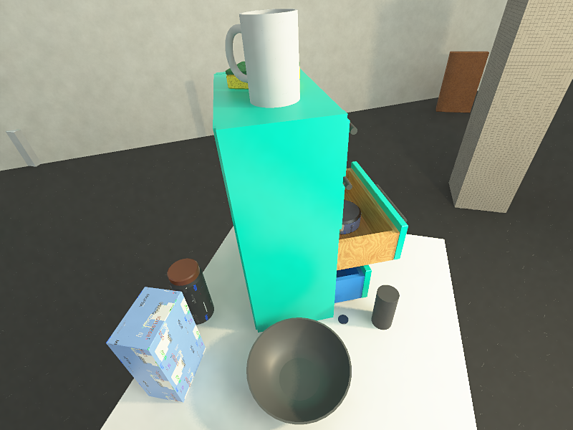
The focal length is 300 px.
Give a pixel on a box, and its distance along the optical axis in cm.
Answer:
[160, 343], 41.4 cm

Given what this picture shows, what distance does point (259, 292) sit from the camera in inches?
20.23

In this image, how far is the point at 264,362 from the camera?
20.39 inches

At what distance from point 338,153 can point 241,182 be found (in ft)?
0.422

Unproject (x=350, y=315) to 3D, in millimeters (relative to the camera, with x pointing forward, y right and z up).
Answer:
(604, 129, -203)

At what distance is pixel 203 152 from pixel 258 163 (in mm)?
2430

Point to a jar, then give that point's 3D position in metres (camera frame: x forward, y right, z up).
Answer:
[192,288], at (0.540, -0.169, -0.132)

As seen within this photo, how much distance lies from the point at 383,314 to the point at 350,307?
8.4cm

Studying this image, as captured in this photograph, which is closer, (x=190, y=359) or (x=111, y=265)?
(x=190, y=359)

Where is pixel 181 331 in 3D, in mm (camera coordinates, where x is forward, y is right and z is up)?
(470, -164, -182)

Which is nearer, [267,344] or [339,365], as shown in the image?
[339,365]

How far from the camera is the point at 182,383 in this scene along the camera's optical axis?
48.5cm

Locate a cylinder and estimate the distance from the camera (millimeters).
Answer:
(384,307), 534 millimeters

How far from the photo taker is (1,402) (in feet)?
3.574

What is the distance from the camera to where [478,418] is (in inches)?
38.19

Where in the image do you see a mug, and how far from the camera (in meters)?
(268, 56), 0.347 meters

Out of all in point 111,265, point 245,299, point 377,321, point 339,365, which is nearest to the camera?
point 339,365

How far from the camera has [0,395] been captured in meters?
1.109

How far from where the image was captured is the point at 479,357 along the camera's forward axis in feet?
3.678

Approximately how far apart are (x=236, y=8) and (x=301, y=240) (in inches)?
102.70

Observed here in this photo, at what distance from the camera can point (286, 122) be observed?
0.343 meters
